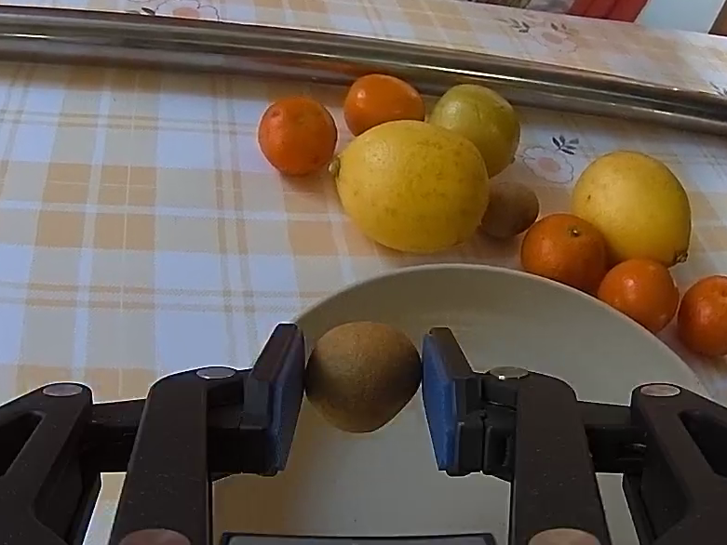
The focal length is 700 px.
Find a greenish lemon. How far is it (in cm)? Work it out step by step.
Location: (477, 116)
Opposite edges: (446, 92), (516, 155)
Size in the image = √((516 - 446)² + (155 - 92)²) = 94 px
Real size ≈ 4.6 cm
Distance = focal length × real size / size in the image = 700 × 4.6 / 94 = 34.3 cm
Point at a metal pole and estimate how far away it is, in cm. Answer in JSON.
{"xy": [279, 56], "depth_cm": 35.6}
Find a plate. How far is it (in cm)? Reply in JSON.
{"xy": [596, 339], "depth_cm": 26.1}
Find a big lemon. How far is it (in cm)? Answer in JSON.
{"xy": [411, 197], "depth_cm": 26.9}
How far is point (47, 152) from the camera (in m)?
0.291
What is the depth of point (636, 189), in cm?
29.6
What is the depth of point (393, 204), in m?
0.271
